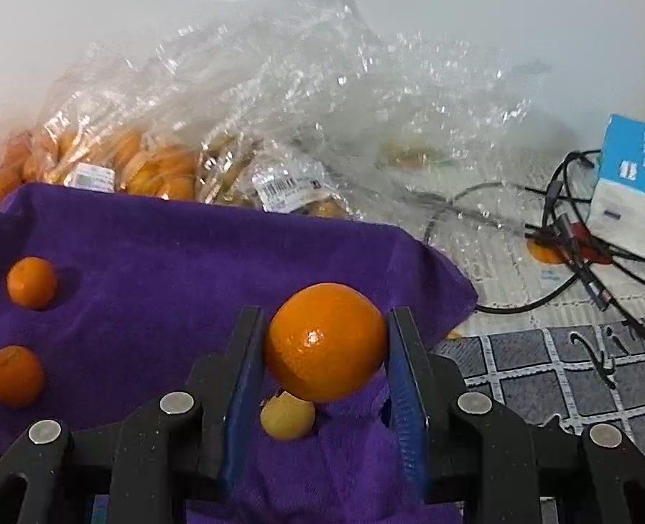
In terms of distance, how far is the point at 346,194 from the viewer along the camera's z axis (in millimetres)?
318

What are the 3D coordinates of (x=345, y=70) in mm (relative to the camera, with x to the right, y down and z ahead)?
(18, -148, 319)

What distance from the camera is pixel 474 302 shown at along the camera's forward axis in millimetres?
279

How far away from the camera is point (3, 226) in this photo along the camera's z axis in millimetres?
300

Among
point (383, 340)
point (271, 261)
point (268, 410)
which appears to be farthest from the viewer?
point (271, 261)

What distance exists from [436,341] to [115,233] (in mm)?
250

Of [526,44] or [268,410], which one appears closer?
[268,410]

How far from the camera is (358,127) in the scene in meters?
0.339

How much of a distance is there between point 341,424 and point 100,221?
241 mm

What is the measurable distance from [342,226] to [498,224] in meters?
0.131

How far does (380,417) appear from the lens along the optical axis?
0.208m

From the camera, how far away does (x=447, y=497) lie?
0.068m

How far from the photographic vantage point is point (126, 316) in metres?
0.279

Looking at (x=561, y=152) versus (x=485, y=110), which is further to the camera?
(x=561, y=152)

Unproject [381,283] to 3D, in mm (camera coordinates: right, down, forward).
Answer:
(37, 14, 276)

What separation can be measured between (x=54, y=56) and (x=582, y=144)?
22.94 inches

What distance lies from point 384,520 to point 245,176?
251 millimetres

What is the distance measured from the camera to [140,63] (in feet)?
1.092

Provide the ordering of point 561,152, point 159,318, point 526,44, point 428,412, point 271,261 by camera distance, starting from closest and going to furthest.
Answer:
point 428,412 < point 159,318 < point 271,261 < point 526,44 < point 561,152

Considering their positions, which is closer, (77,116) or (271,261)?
(271,261)

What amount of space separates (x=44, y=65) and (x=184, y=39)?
0.642 feet

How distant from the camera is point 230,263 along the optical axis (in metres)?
0.310

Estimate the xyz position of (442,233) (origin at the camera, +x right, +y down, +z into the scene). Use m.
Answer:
(0.090, -0.021, 0.324)
